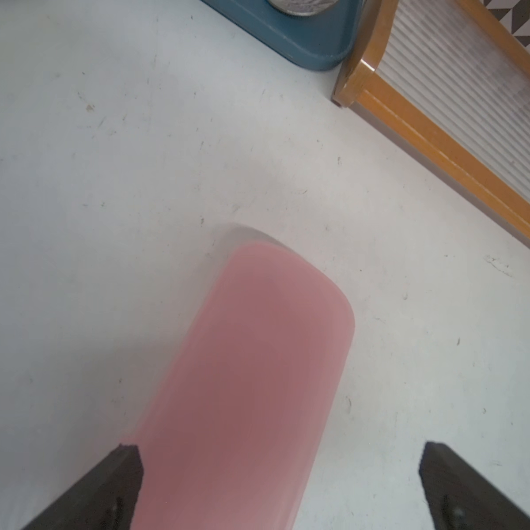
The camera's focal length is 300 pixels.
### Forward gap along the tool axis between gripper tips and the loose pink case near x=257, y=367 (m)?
Something like 0.050 m.

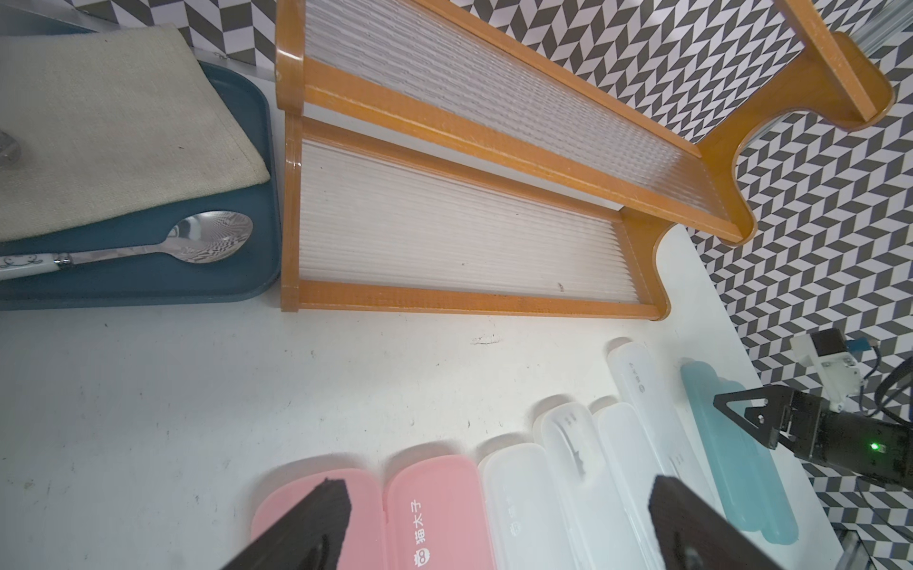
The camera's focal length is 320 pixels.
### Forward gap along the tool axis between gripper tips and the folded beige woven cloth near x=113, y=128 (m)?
Something like 0.198 m.

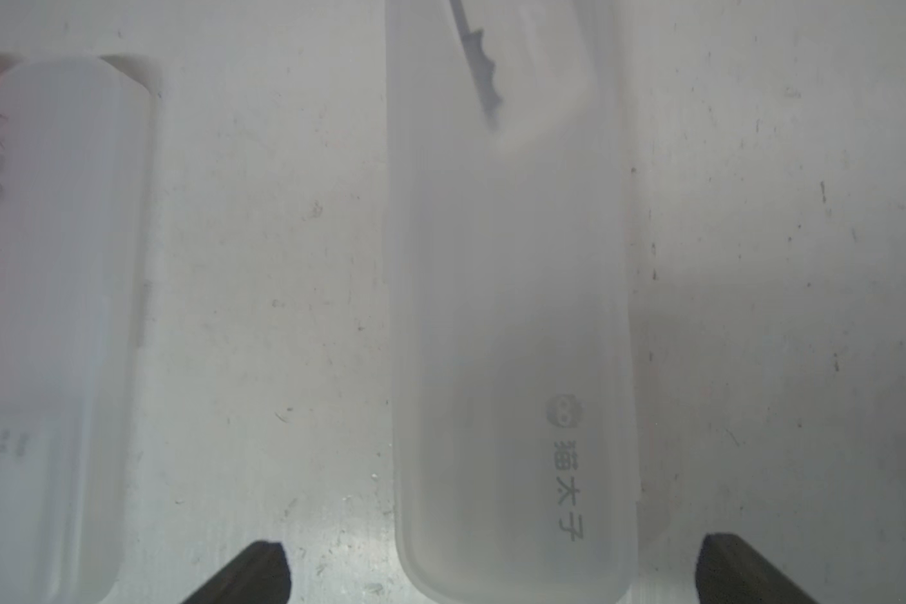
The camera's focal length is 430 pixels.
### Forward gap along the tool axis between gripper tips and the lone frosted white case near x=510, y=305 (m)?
Something like 0.070 m.

